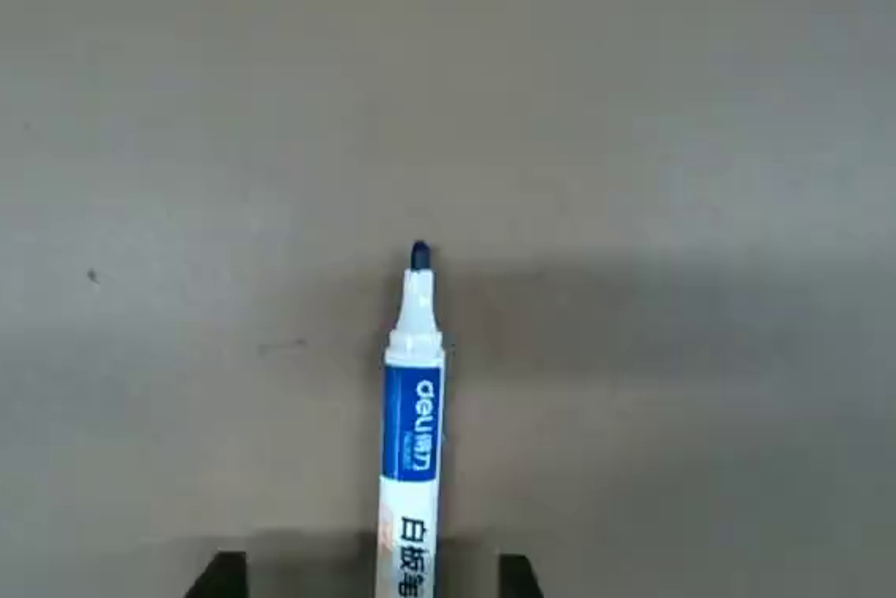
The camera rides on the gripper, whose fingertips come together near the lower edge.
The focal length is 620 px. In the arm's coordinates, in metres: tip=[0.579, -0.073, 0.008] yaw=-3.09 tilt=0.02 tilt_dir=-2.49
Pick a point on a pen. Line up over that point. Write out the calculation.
Pen: pixel (408, 513)
Spot straight below the gripper: (374, 577)
Error right in the image ≈ 0.009 m
Error up in the image ≈ 0.019 m
Image right, in the arm's axes = (cos(yaw), sin(yaw)) = (cos(-3.09), sin(-3.09)) = (-0.999, -0.052)
Image up, in the arm's axes = (-sin(yaw), cos(yaw)) = (0.052, -0.999)
Move = error right * image right + error up * image up = 0.009 * (-0.999, -0.052) + 0.019 * (0.052, -0.999) = (-0.008, -0.019) m
New position = tip + move = (0.579, -0.073) + (-0.008, -0.019) = (0.571, -0.092) m
Length of the move = sqrt((-0.008)^2 + (-0.019)^2) = 0.021 m
Lined up before moving (within 0.02 m)? 0.021 >= 0.02, so no
